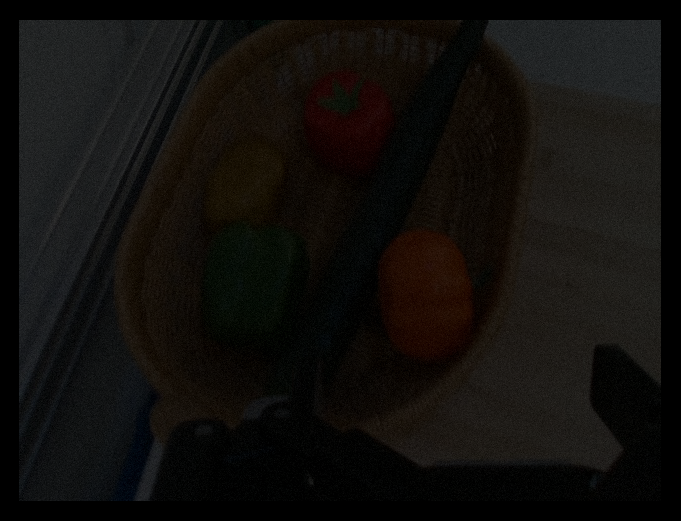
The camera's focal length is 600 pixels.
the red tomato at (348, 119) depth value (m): 0.456
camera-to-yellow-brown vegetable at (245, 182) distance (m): 0.449
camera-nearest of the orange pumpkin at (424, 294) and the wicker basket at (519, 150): orange pumpkin
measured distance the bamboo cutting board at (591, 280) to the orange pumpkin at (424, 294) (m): 0.154
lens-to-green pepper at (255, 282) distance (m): 0.401
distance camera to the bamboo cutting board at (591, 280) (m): 0.445
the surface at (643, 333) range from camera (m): 0.421
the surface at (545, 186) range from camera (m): 0.487
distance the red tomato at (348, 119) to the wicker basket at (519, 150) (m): 0.126
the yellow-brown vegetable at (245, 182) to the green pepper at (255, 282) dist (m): 0.088
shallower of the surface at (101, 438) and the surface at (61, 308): surface at (61, 308)
